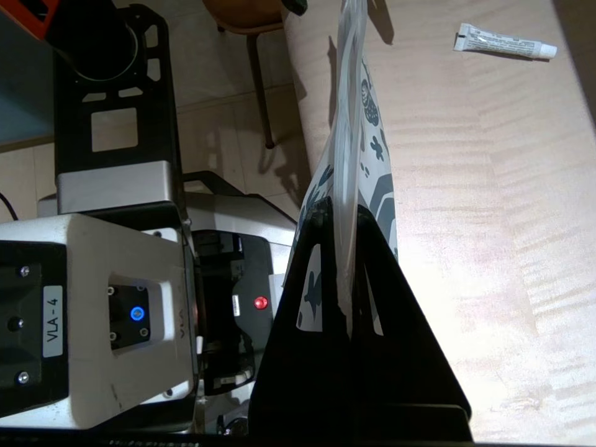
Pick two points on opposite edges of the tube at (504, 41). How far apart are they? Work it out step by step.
Actual size ≈ 7.6 cm
Edge pixels: (456, 36), (557, 48)
Size in pixels = √((557 - 456)² + (48 - 36)²) = 102 px
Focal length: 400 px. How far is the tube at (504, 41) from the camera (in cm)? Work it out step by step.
Distance = focal length · actual size / size in pixels = 400 · 7.6 / 102 = 29.8 cm
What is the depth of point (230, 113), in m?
1.16
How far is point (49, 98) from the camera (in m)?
1.02
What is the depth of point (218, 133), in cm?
114.9
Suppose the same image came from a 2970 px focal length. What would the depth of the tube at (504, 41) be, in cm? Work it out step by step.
Distance = focal length · actual size / size in pixels = 2970 · 7.6 / 102 = 221.3 cm
